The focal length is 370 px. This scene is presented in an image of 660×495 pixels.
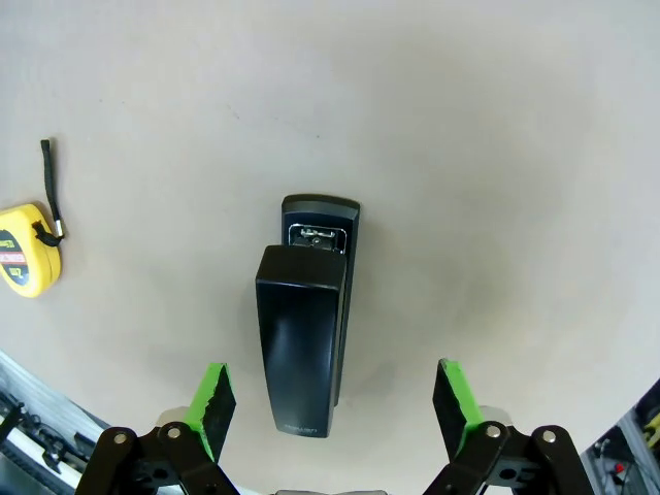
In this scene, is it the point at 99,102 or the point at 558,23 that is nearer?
the point at 558,23

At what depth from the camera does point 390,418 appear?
0.214m

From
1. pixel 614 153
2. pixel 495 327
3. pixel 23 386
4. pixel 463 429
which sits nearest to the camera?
pixel 463 429

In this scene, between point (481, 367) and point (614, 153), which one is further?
point (481, 367)

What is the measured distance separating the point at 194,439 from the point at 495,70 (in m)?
0.169

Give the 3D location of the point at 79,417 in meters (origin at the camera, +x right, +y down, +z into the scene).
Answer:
(-0.473, 0.306, 0.549)

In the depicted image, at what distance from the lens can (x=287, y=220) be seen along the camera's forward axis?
0.506 ft

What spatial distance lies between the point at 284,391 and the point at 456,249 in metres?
0.096

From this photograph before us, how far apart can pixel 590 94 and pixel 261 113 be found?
0.462 feet

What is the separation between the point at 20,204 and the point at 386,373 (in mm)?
251

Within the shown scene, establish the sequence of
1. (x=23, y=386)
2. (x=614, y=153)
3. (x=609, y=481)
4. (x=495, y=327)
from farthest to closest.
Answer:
(x=609, y=481) → (x=23, y=386) → (x=495, y=327) → (x=614, y=153)

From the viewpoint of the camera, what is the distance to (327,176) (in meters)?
0.153

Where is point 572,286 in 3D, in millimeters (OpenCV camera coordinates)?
(122, 15, 160)

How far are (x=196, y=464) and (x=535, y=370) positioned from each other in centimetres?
18.3

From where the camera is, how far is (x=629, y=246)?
14.7cm

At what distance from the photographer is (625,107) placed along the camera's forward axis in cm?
11.9

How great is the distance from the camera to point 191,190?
0.163 metres

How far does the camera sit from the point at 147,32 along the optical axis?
132 millimetres

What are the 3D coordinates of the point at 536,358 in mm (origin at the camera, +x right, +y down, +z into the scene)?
(115, 57, 182)

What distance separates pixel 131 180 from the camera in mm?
165

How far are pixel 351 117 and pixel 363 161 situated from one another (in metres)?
0.019

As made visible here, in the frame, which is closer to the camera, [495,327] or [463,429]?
[463,429]

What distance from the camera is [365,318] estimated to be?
181 mm
